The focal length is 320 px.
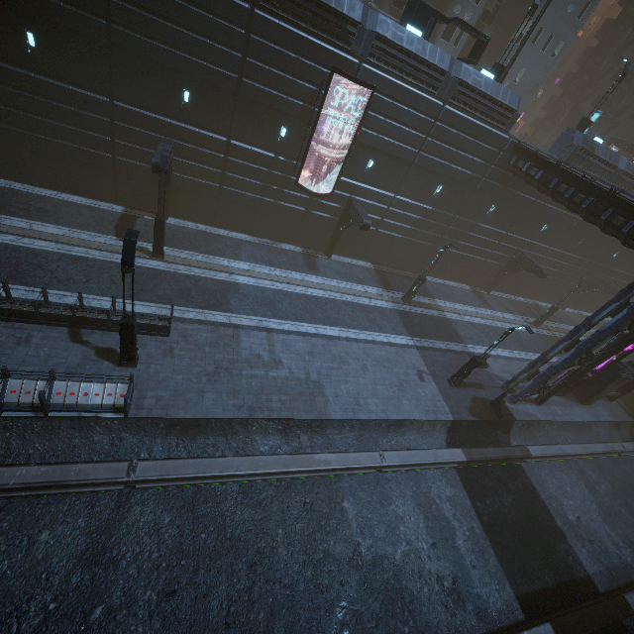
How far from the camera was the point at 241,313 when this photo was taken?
1725 cm

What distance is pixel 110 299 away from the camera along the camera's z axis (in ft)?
48.5

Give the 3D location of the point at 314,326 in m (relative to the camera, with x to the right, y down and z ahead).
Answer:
(-0.15, 0.56, 18.70)

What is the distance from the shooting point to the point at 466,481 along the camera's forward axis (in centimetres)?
1605

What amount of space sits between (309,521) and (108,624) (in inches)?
254

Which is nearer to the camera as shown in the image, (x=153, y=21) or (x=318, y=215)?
(x=153, y=21)

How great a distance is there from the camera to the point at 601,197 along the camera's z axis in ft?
56.0

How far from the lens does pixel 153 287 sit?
16.3 m

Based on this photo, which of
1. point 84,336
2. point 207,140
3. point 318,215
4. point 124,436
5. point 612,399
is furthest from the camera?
point 612,399

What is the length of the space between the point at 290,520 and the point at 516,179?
27326 mm

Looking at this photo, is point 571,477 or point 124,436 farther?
point 571,477

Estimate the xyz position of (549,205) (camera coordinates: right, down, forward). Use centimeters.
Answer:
(1951, -936, 2662)

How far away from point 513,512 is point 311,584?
36.6ft

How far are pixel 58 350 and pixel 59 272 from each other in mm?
4723

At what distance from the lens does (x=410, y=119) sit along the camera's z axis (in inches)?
780

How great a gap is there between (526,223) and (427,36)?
16905 mm

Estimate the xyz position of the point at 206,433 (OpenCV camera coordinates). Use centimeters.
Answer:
(-438, 462, 1257)

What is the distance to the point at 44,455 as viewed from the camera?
10.5 metres

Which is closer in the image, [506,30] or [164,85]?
[164,85]

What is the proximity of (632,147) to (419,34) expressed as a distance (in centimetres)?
3894

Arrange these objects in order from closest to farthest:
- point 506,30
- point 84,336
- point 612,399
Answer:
point 84,336, point 612,399, point 506,30

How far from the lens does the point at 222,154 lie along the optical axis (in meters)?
19.3

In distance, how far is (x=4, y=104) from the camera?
15938 millimetres
